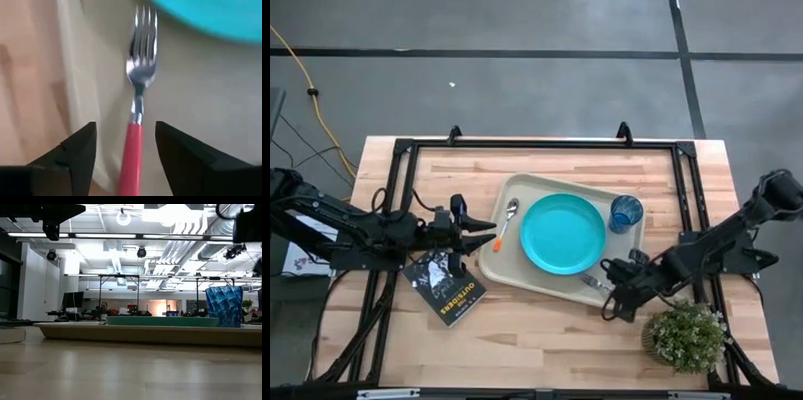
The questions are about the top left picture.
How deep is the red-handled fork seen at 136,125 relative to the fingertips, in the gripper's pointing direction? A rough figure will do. Approximately 0.04 m.
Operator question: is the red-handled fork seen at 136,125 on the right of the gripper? Yes.
